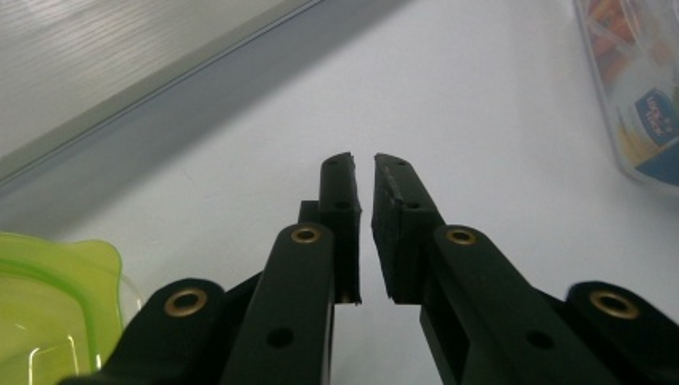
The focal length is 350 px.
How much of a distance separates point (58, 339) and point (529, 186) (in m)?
0.223

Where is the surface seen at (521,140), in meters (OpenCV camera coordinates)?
(0.106, -0.030, 0.200)

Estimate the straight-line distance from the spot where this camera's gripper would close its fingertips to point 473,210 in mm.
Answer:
86

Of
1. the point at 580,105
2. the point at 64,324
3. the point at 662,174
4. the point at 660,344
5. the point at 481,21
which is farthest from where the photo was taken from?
the point at 481,21

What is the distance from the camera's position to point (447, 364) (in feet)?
0.222

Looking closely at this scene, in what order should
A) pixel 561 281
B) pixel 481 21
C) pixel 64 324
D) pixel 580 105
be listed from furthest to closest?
pixel 481 21 → pixel 580 105 → pixel 561 281 → pixel 64 324

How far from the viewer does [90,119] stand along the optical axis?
0.558ft

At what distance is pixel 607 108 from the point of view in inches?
8.46

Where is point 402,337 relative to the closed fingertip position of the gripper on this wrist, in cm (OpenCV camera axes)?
(1.6, 5.4, 3.1)

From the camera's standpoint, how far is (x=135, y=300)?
0.460 ft

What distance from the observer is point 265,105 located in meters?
0.197

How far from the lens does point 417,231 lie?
0.271ft

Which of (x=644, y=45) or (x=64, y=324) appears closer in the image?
(x=64, y=324)

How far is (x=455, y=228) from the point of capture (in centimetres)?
7.9

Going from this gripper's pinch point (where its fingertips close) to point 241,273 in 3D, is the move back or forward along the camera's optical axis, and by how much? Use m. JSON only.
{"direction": "forward", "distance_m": 0.038}

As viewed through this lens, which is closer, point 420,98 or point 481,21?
point 420,98

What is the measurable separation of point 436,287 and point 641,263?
160mm

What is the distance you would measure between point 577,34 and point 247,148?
25.1 centimetres

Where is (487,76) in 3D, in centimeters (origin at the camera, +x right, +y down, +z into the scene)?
(9.6, -7.4, 22.2)

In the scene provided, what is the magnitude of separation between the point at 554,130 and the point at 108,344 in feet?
0.815

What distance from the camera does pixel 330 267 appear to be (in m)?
0.069

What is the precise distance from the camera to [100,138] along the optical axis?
0.176m

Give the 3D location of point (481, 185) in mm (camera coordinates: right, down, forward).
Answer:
(76, -3, 183)

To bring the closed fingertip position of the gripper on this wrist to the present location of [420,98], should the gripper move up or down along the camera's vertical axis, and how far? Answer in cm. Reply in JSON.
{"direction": "up", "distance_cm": 6.3}

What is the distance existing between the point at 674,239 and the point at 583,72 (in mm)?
119

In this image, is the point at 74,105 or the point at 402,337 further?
the point at 74,105

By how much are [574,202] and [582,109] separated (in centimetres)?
7.3
